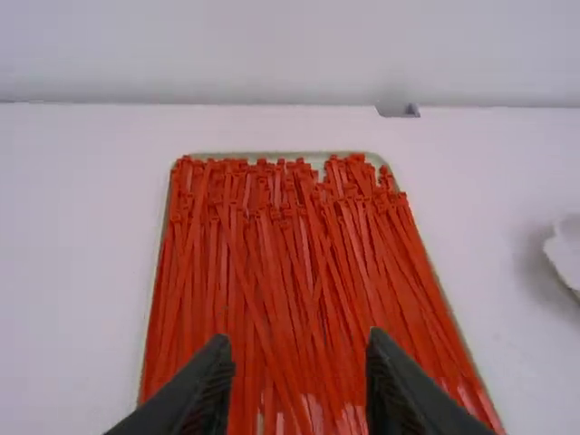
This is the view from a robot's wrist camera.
The distance separating the surface at [36, 314] and the surface at [303, 283] is roughly 22.2 cm.
The estimated depth of the surface at [320, 178] from the camera is 42.5 cm.
The direct distance between the surface at [379, 108] and the surface at [320, 178] works out to 23.0 cm.
As far as I can tell, the surface at [35, 337] is 27.5 cm from the camera.
Out of the surface at [303, 283] and the surface at [50, 149], closest to the camera is the surface at [303, 283].
The surface at [424, 289] appears at a camera distance of 33.0 cm.
The photo places the surface at [379, 108] at a depth of 57.8 cm.
